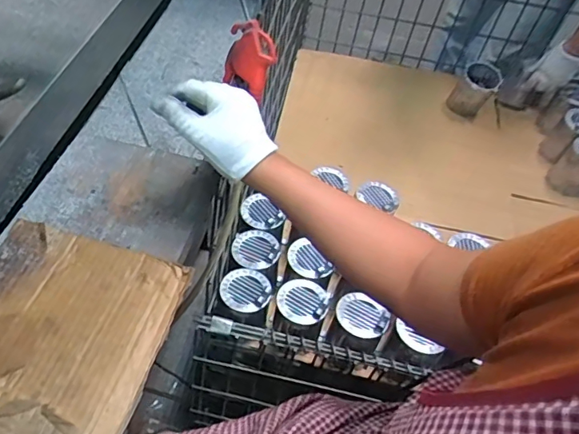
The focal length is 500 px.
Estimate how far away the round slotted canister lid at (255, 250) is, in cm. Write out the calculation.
Edge pixels: (230, 250), (280, 250)
Physical size ≈ 9.1 cm
Size in the image = 280 - 230 = 50 px
Distance = focal length × physical size / size in the image = 500 × 9.1 / 50 = 91.0 cm
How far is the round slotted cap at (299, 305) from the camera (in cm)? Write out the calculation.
Edge pixels: (275, 298), (329, 298)
Physical size ≈ 9.1 cm
Size in the image = 329 - 275 = 54 px
Distance = focal length × physical size / size in the image = 500 × 9.1 / 54 = 84.3 cm
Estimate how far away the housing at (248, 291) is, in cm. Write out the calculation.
Edge pixels: (218, 290), (272, 290)
Physical size ≈ 9.2 cm
Size in the image = 272 - 218 = 54 px
Distance = focal length × physical size / size in the image = 500 × 9.2 / 54 = 85.2 cm
